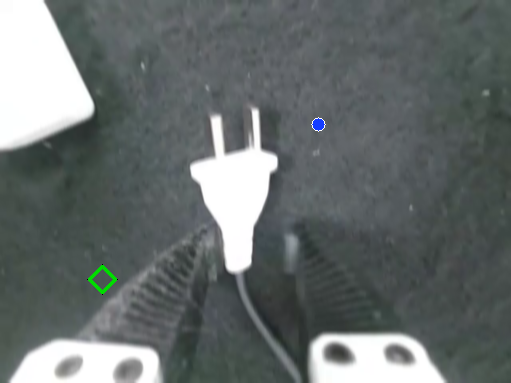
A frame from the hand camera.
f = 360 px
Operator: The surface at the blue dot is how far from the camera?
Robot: 112 mm.
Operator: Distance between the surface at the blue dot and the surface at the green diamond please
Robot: 90 mm.
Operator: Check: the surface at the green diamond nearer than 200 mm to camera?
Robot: Yes.
